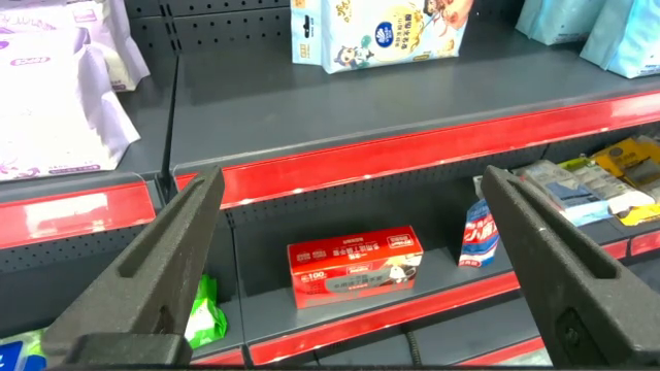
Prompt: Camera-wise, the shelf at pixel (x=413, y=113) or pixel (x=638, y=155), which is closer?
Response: It's the shelf at pixel (x=413, y=113).

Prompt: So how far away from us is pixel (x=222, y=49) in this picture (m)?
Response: Depth: 0.548 m.

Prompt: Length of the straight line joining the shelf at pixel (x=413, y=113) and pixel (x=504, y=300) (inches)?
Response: Close to 36.8 in.

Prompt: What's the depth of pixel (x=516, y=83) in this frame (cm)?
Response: 43.4 cm or so.

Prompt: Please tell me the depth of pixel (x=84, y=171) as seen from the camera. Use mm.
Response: 317 mm from the camera.

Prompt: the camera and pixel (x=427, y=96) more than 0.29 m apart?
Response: Yes

